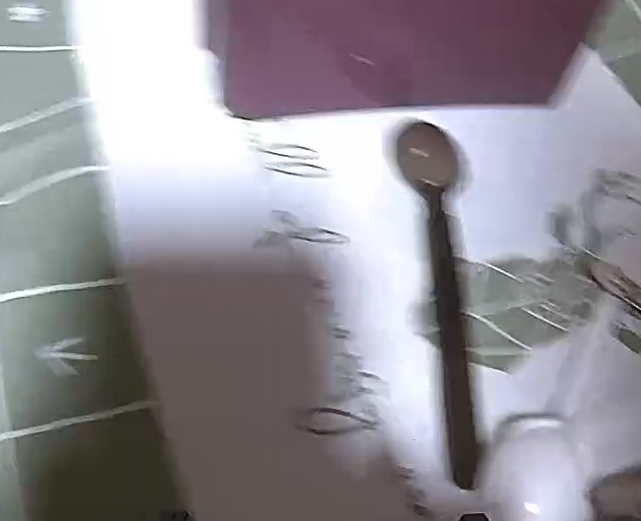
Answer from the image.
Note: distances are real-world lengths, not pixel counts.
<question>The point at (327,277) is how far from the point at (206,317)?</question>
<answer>0.045 metres</answer>
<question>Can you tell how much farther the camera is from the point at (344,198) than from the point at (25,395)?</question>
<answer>0.071 metres</answer>
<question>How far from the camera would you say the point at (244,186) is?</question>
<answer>0.234 metres</answer>
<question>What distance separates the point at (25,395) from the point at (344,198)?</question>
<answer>0.138 metres</answer>
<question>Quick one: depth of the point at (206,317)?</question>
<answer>0.198 metres</answer>
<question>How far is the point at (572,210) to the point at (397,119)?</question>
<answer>0.089 metres</answer>
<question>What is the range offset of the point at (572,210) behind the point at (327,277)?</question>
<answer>0.043 metres</answer>
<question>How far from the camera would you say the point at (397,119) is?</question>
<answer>0.272 metres</answer>
